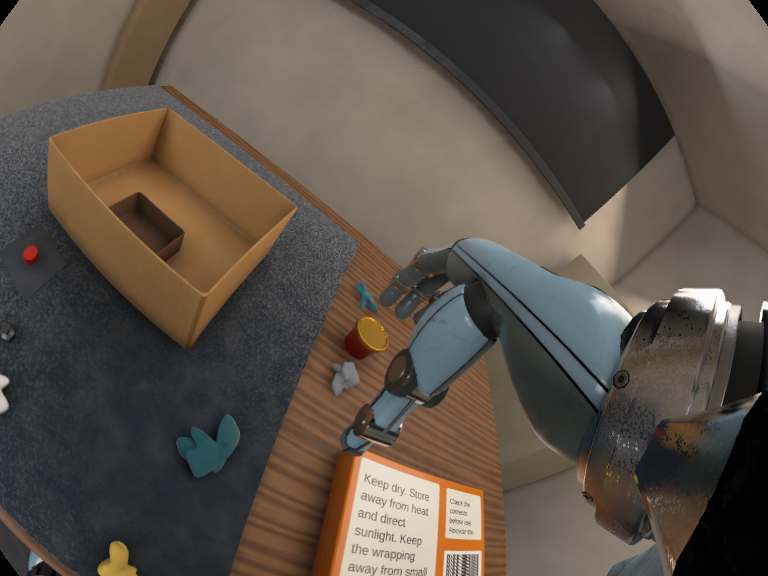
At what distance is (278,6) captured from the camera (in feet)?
2.81

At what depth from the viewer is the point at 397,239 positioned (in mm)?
1564

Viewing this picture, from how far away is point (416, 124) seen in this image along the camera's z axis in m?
1.20

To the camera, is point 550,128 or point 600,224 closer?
point 550,128

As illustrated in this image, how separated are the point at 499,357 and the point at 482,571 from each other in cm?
123.4

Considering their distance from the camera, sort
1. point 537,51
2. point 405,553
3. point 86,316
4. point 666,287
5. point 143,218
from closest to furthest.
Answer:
point 86,316, point 405,553, point 143,218, point 537,51, point 666,287

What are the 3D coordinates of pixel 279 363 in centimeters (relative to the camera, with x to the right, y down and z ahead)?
(-17.7, 12.8, 44.1)

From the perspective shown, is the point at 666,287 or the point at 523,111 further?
the point at 666,287

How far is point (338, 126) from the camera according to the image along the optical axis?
1.25m

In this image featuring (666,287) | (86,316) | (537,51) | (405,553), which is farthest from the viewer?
(666,287)

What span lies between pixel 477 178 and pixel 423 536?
4.739 feet

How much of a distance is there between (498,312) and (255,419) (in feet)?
1.28

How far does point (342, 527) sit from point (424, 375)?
339 mm

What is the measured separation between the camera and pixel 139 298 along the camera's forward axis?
285mm

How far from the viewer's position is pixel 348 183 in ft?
4.64

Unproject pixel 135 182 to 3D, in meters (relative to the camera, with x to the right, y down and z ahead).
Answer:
(-0.518, -0.220, 0.392)

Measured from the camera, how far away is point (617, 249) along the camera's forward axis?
1372 millimetres

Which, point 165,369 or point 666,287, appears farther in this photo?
point 666,287

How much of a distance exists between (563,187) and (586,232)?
1.300 ft

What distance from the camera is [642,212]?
120.1 centimetres

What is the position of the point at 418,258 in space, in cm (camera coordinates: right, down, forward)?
(2.5, -2.2, 20.4)

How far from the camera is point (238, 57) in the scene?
1025mm

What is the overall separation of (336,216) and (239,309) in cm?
56.2
